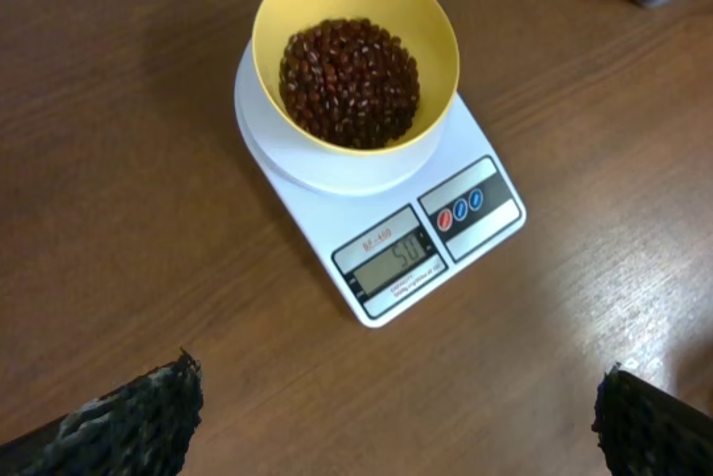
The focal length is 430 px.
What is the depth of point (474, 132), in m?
0.324
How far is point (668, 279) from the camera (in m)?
0.374
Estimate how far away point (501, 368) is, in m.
0.333
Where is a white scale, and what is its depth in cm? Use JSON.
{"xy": [403, 213], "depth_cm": 30.6}
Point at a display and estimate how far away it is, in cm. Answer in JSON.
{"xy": [403, 255], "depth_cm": 30.6}
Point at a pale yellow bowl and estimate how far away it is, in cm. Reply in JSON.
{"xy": [427, 24], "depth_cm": 27.3}
